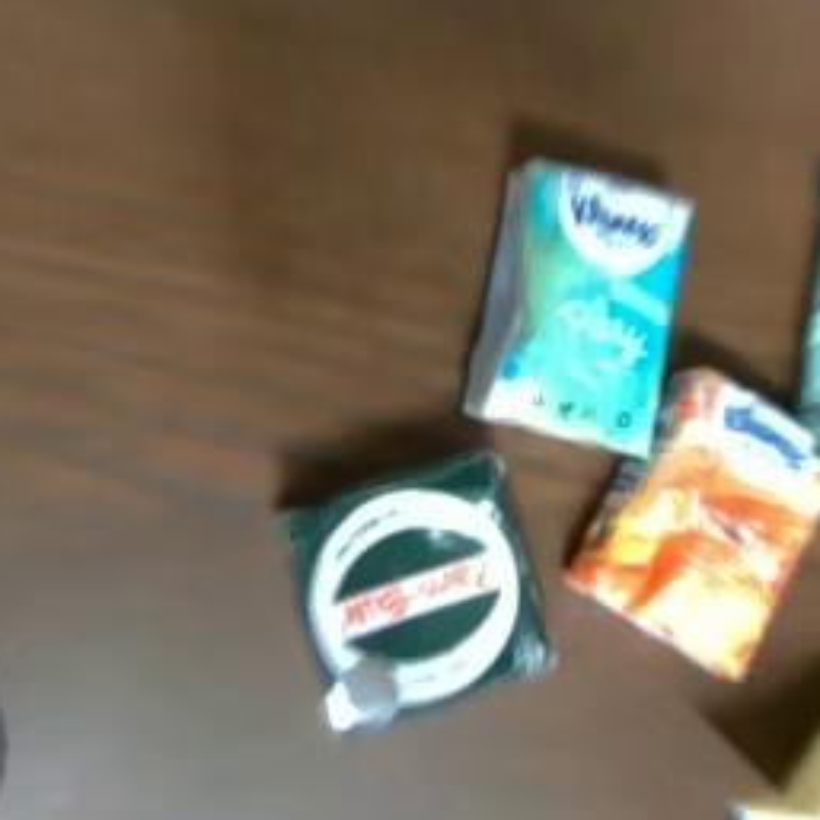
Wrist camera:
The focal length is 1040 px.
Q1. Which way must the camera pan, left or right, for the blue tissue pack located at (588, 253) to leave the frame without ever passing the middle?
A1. Left

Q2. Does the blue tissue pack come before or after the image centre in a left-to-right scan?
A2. After

